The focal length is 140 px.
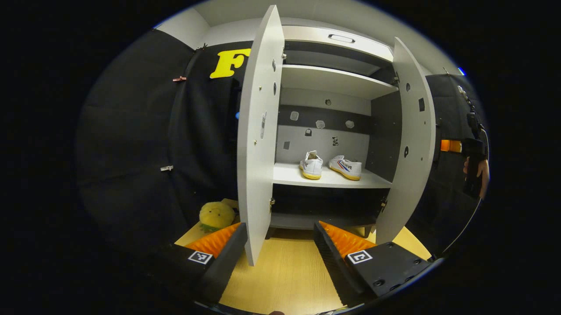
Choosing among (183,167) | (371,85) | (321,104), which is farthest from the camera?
(183,167)

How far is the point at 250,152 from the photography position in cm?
20.0

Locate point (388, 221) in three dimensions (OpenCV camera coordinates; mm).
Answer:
(416, 271, 365)

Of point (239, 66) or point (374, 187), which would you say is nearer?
point (374, 187)

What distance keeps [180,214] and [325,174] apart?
3.572ft

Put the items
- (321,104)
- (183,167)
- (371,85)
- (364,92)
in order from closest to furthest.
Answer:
(371,85) → (364,92) → (321,104) → (183,167)

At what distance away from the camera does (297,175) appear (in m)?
0.51

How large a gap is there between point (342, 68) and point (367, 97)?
0.23m

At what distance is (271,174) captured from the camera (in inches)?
16.63

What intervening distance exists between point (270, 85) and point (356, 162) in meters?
0.42

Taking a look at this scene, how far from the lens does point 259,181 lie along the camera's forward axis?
0.27 m

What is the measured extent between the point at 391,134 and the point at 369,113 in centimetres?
24.9

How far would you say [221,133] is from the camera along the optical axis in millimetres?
799

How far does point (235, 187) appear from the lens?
34.48 inches

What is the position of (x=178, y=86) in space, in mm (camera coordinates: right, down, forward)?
(-698, -569, 648)

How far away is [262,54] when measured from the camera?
171 millimetres

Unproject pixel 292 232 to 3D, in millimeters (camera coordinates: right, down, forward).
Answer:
(59, 385, 569)

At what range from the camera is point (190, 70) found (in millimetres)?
665

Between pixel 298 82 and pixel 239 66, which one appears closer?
pixel 298 82

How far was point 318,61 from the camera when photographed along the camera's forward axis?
53.6 cm

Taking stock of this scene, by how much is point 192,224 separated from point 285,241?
871 millimetres

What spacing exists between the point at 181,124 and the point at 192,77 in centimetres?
39.9
